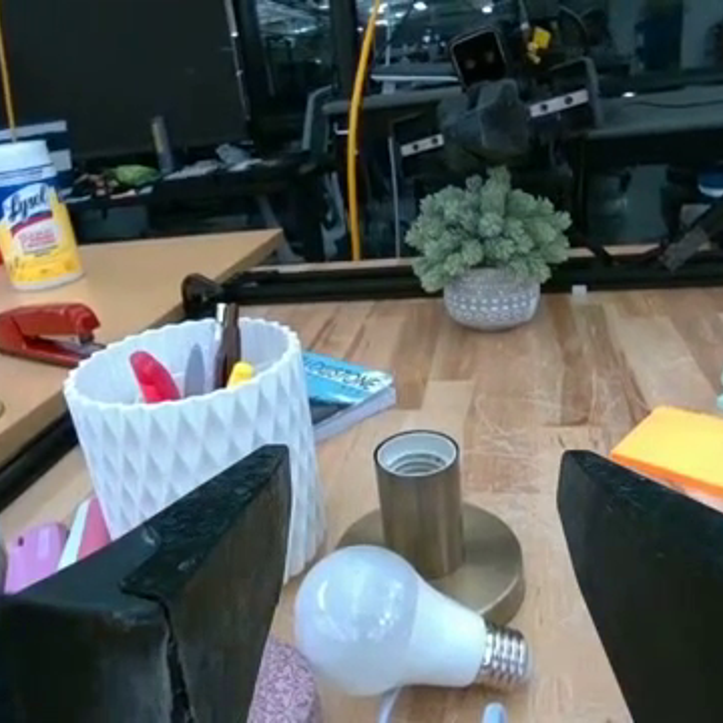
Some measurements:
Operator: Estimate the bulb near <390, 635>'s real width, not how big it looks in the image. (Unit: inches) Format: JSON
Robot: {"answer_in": 1.8}
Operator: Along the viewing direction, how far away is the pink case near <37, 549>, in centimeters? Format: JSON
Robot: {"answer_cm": 35.3}
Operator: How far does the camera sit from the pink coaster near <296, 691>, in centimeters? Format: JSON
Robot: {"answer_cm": 23.8}
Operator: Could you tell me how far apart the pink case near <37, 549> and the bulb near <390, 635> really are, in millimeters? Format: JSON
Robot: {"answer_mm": 218}
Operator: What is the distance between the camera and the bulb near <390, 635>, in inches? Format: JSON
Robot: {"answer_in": 9.5}
